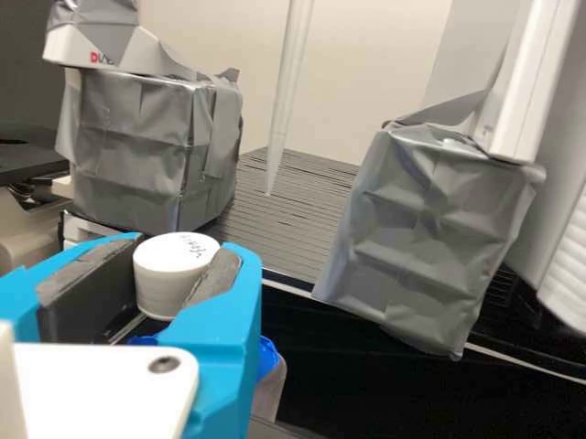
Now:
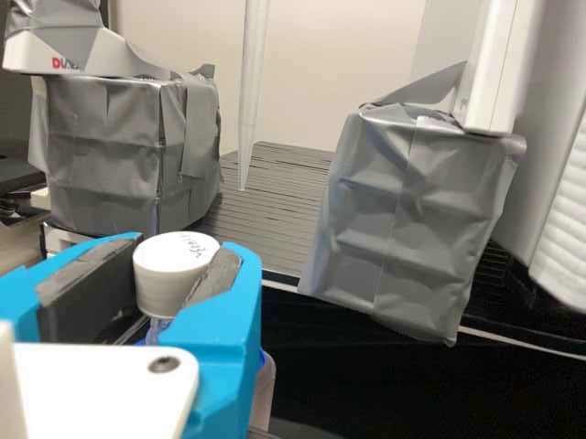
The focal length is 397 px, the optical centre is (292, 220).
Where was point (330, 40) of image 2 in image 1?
[348, 53]
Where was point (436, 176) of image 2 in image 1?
[457, 196]
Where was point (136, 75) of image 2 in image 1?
[167, 74]
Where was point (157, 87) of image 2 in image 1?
[191, 89]
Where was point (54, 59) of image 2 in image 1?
[92, 54]
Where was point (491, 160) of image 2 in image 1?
[511, 186]
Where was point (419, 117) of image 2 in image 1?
[445, 140]
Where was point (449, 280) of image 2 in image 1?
[460, 297]
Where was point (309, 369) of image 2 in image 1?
[311, 373]
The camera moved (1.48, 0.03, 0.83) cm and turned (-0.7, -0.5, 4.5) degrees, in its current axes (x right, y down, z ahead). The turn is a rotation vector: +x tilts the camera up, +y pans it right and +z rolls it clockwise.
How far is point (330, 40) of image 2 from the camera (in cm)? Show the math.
Match in image 1: (348, 53)
Lens distortion: small
Corrected for the turn = (348, 53) rotated by (0.7, 0.5, -4.5) degrees = (338, 43)
Disparity in x = 338 - 330 = 8 px, too small to triangulate
Depth ≈ 71.0 cm
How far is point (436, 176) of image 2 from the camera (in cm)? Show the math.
Match in image 1: (457, 196)
Lens distortion: small
Corrected for the turn = (457, 196) rotated by (0.7, 0.5, -4.5) degrees = (459, 178)
Disparity in x = 459 - 436 = 23 px
Pixels from centre = 459 - 292 = 167 px
Depth = (focal length * move right - pixels from centre * move ahead) / disparity = (397 * 1.48 - 167 * 0.83) / 23 = (587.56 - 138.61) / 23 = 448.95 / 23 = 19.5 cm
